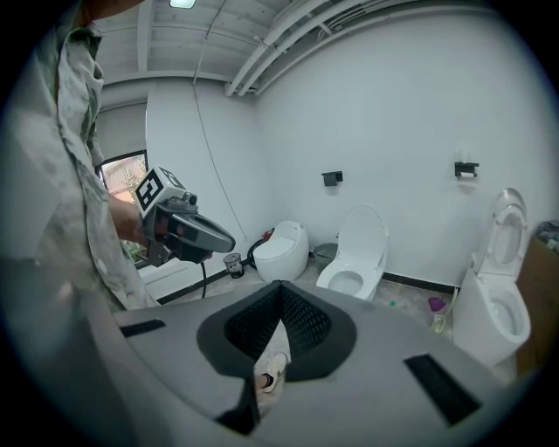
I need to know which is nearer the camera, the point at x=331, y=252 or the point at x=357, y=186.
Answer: The point at x=357, y=186 is closer to the camera.
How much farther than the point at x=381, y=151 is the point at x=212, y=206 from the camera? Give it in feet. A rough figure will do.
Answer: Depth difference is 2 feet.
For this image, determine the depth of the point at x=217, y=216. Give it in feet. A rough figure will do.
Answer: The point at x=217, y=216 sits about 5 feet away.
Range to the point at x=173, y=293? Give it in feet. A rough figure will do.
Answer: The point at x=173, y=293 sits about 4 feet away.
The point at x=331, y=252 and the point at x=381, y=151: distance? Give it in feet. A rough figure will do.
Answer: That's roughly 4 feet.
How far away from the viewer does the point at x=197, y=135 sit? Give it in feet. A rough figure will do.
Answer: Its depth is about 4 feet.
